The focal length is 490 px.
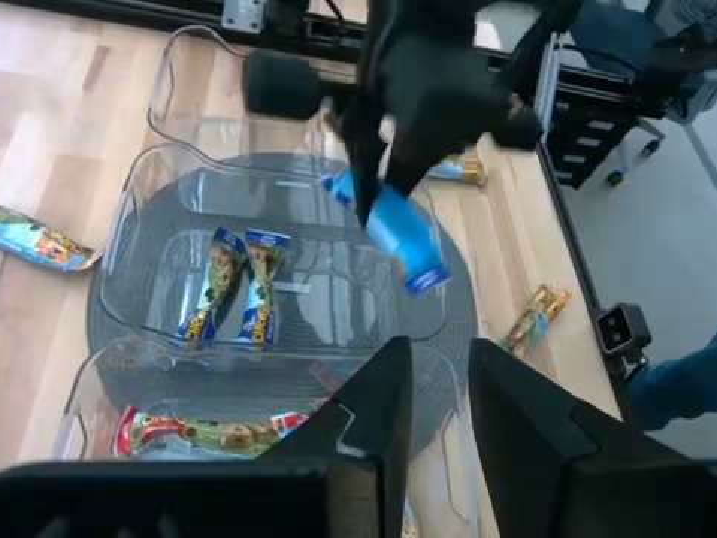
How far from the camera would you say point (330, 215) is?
0.542m

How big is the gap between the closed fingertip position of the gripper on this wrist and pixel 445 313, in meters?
0.408

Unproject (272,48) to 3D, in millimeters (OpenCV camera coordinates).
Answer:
(-116, -301, 671)

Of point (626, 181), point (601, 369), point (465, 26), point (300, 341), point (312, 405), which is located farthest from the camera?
point (626, 181)

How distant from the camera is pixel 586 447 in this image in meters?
0.058

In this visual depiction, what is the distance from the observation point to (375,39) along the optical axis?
0.275 metres

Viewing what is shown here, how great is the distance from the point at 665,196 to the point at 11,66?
2.214 metres

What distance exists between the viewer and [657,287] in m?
1.700

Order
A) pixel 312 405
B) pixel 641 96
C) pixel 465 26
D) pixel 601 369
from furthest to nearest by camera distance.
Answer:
pixel 641 96
pixel 601 369
pixel 312 405
pixel 465 26

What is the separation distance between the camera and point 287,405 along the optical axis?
416mm

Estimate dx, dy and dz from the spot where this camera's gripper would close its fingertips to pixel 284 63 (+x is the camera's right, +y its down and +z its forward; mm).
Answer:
(-59, -133, 163)

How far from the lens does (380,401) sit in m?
0.074

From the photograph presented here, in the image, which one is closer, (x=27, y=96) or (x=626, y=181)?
(x=27, y=96)

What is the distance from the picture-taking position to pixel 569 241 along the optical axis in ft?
1.970

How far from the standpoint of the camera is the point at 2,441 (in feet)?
1.235

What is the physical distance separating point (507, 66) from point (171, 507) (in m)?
0.817

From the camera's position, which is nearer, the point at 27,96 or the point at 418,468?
the point at 418,468

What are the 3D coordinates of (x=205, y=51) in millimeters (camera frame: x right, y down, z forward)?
(-196, -280, 640)

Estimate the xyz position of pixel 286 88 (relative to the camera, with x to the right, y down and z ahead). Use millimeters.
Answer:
(-39, -97, 266)

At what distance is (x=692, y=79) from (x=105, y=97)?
33.50 inches

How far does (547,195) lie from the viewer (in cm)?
63.8

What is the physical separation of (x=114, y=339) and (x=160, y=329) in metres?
0.037

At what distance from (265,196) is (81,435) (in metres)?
0.279

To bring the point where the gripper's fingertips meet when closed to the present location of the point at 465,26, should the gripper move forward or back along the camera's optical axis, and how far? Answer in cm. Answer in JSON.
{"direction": "forward", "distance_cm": 15.7}

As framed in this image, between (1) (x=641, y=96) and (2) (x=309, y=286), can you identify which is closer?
(2) (x=309, y=286)

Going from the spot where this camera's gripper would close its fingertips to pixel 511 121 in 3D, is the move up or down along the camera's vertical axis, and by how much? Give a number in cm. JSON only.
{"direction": "up", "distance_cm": 11.2}

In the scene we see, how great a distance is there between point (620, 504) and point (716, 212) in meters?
2.507
